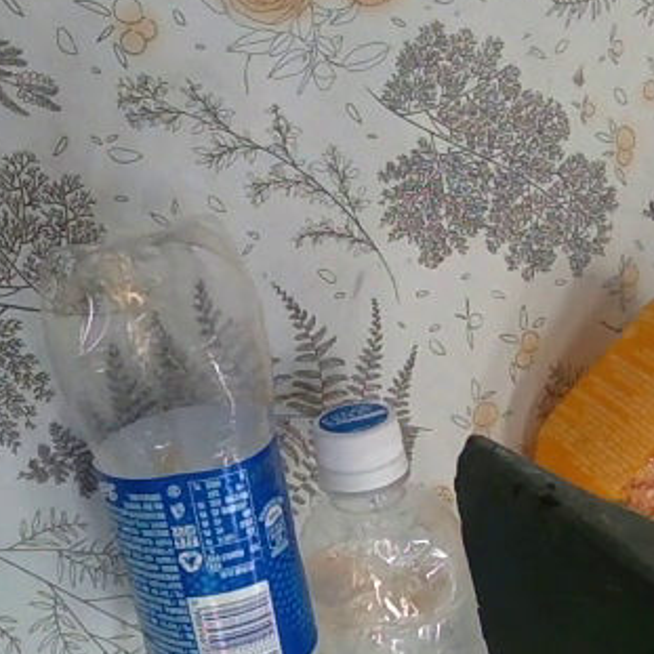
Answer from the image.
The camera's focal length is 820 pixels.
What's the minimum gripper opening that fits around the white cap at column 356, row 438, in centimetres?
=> Approximately 2.9 centimetres.
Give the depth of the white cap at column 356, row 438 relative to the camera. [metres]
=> Approximately 0.270 metres.
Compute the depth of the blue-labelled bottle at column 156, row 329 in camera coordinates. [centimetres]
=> Approximately 27.9 centimetres.
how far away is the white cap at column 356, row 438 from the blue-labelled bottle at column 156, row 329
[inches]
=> Approximately 3.0 inches.
